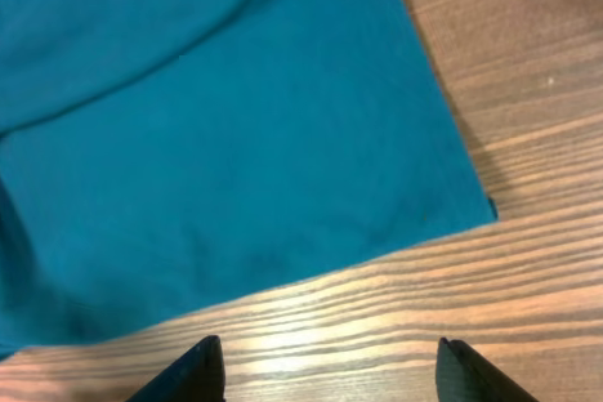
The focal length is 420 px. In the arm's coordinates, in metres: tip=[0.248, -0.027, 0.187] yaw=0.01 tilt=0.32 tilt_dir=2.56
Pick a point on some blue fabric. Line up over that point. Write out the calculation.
Blue fabric: pixel (196, 142)
Going straight down, the gripper lands at: (419, 185)
Gap right in the picture ~ -0.173 m
Gap up in the picture ~ 0.022 m
Picture right, in the arm's axes = (cos(yaw), sin(yaw)) = (cos(0.01), sin(0.01)) = (1.000, 0.010)
Picture up, in the arm's axes = (-sin(yaw), cos(yaw)) = (-0.010, 1.000)
Move = gap right * picture right + gap up * picture up = -0.173 * (1.000, 0.010) + 0.022 * (-0.010, 1.000) = (-0.173, 0.020) m
Target = tip + move = (0.248, -0.027) + (-0.173, 0.020) = (0.075, -0.007) m
Distance to move = sqrt((-0.173)**2 + 0.020**2) = 0.174 m
Lined up already (within 0.02 m)? 0.174 >= 0.02, so no
